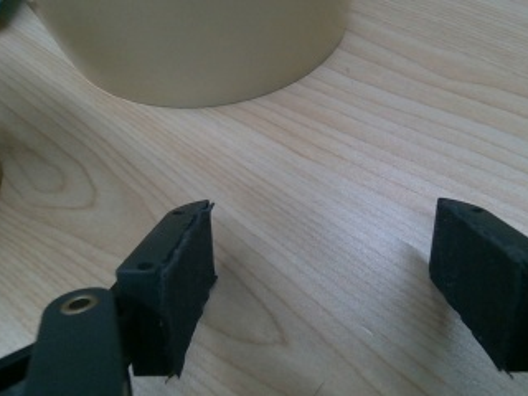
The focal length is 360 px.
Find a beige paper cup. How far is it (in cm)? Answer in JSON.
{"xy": [172, 53], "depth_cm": 11.6}
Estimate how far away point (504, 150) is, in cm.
12.8
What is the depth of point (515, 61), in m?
0.152
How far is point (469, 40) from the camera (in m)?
0.160
